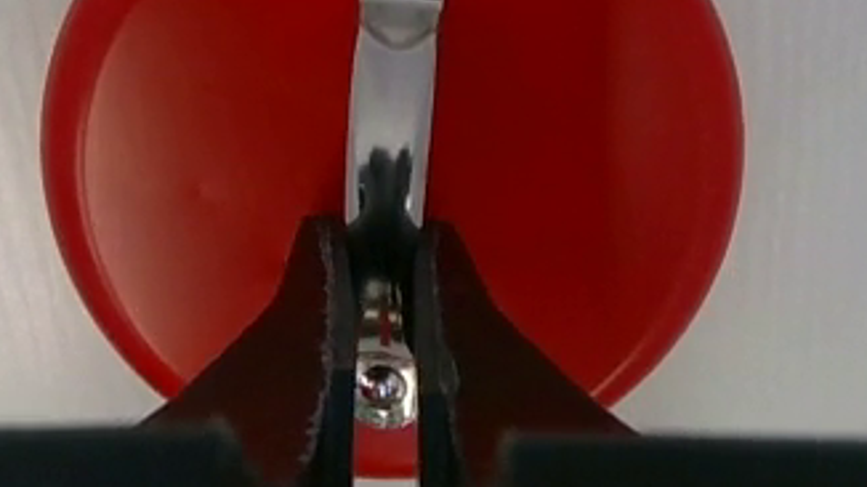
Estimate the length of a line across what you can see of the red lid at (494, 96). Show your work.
Physical size ≈ 9.7 cm
Endpoints: (49, 88), (738, 101)
Size in the image = √((738 − 49)² + (101 − 88)²) = 689 px
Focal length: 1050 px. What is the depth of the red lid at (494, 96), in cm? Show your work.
Distance from the camera = focal length × physical size / size in the image = 1050 × 9.7 / 689 = 14.8 cm
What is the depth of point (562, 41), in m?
0.14
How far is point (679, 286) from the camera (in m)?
0.15
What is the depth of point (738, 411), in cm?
18.6
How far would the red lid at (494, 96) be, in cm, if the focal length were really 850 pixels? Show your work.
Distance from the camera = focal length × physical size / size in the image = 850 × 9.7 / 689 = 12.0 cm
